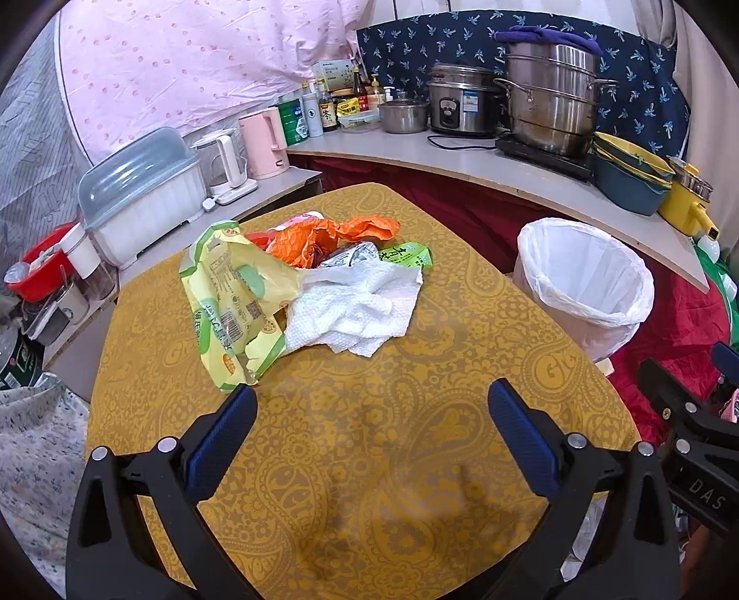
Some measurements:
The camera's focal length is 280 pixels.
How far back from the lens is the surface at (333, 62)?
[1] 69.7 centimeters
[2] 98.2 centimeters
[2]
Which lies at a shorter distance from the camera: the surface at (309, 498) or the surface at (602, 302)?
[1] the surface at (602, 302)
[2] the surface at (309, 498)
[2]
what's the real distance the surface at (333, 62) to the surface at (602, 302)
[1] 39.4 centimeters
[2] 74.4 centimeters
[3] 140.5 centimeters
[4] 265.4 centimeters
[3]
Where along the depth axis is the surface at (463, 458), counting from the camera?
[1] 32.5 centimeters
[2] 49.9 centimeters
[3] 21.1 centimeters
[3]
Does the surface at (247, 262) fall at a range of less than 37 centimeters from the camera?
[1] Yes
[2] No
[1]
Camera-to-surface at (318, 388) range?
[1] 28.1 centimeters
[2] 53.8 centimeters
[1]
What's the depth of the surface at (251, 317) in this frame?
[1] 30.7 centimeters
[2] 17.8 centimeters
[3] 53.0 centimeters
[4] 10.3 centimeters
[1]
